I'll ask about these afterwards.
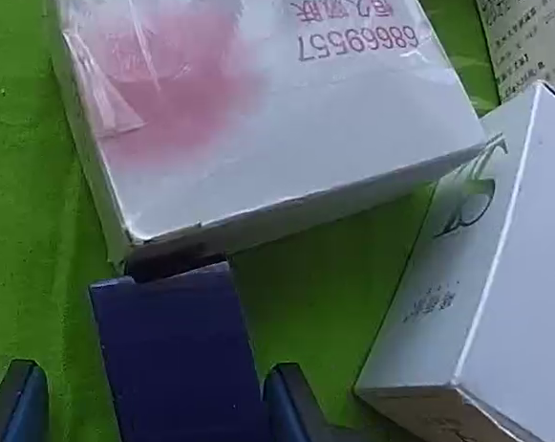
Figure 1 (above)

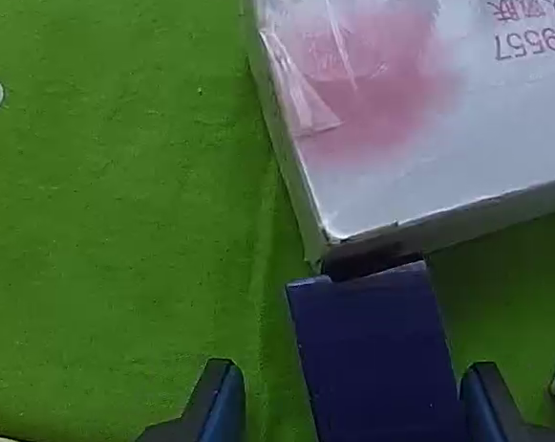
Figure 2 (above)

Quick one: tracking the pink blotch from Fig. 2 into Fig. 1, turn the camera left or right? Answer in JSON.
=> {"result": "left"}
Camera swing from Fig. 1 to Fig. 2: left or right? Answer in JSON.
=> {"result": "left"}
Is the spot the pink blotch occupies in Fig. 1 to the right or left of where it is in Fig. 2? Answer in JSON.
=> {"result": "left"}
